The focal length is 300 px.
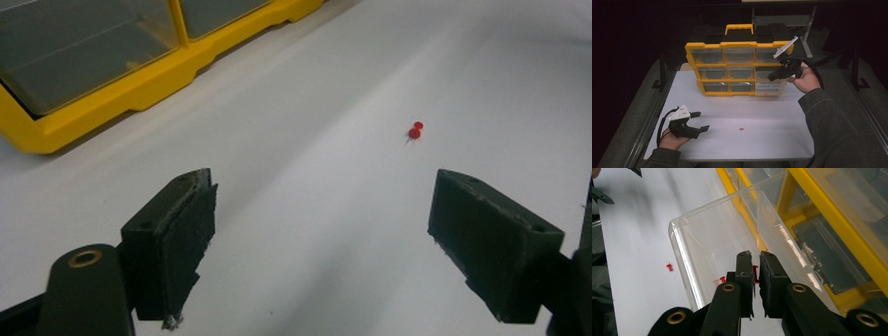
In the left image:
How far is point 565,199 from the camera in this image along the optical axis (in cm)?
21.4

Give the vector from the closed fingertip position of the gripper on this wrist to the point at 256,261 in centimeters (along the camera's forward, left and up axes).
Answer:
(6.4, 3.3, -4.7)

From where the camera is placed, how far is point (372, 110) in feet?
0.84

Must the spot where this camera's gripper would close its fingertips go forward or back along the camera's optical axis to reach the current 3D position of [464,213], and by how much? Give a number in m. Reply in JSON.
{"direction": "back", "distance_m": 0.043}

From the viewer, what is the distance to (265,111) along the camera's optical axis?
250mm

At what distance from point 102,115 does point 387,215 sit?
0.699 ft

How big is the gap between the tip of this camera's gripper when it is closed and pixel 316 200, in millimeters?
91

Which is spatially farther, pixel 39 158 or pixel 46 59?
pixel 39 158

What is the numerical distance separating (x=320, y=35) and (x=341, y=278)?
250 mm

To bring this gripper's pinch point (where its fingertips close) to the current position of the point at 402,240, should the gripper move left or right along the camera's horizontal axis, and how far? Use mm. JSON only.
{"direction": "right", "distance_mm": 57}

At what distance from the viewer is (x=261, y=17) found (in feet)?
0.97

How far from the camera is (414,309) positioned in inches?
6.51

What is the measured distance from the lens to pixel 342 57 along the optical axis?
29.9 cm

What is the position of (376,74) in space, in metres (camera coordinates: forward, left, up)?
(0.285, -0.075, 0.088)

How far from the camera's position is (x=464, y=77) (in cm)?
29.0

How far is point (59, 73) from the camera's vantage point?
0.20 meters

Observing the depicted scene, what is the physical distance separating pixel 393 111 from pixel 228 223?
164 mm

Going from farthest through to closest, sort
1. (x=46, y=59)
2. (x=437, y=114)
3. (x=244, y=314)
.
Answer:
(x=437, y=114)
(x=46, y=59)
(x=244, y=314)

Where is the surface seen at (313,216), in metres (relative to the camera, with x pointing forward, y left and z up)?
(0.196, -0.011, -0.031)

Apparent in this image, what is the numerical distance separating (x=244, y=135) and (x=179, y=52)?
93 mm

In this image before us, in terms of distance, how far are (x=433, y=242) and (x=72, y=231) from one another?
221 mm

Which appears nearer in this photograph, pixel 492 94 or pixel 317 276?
pixel 317 276

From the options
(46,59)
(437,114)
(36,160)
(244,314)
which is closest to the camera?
(244,314)

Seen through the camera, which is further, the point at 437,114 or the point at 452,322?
the point at 437,114

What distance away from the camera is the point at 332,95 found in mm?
265

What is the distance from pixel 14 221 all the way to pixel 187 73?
0.16 metres

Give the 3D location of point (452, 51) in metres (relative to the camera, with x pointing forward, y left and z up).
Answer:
(0.316, -0.164, 0.122)
